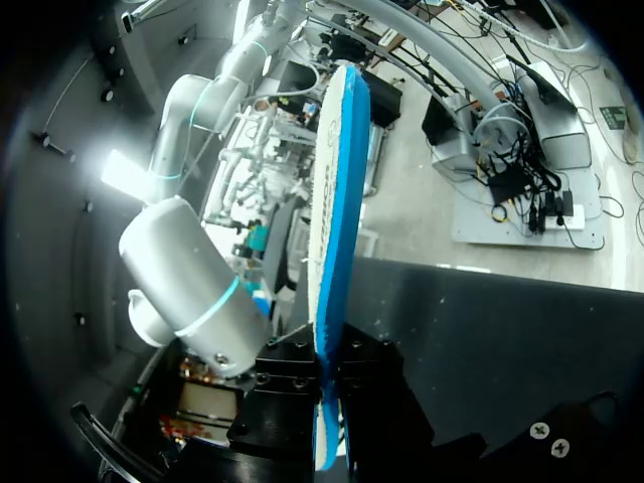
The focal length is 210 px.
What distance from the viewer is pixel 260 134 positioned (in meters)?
1.581

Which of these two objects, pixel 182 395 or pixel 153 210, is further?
pixel 182 395

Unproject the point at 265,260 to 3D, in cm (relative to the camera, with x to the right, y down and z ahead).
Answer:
(-68.4, 13.9, 225.2)

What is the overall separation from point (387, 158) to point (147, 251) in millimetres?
1990

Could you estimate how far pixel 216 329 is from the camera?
167 millimetres

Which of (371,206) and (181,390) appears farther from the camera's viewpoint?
(181,390)

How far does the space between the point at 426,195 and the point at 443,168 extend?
0.420 metres

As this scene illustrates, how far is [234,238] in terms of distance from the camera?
198.68 inches

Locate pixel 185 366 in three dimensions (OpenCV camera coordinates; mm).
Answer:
(-2918, 2448, 3125)

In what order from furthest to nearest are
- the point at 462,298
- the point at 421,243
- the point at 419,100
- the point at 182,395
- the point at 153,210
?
1. the point at 182,395
2. the point at 419,100
3. the point at 421,243
4. the point at 462,298
5. the point at 153,210

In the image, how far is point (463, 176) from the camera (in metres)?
0.856

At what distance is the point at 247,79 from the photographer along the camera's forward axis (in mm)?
375

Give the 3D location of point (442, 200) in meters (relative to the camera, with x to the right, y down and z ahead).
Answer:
(0.685, -0.280, 1.127)

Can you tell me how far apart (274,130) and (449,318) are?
2229 mm

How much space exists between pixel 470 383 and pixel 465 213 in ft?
3.100

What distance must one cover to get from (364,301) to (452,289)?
0.663 feet

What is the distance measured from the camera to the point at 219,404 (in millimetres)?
3012

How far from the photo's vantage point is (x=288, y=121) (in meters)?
1.871

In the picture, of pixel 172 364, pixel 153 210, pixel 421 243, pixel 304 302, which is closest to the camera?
pixel 153 210

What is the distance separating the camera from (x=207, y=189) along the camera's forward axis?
4431mm

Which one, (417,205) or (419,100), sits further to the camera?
(419,100)

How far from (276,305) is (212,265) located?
138.4cm

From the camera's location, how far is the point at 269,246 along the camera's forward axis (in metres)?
2.188
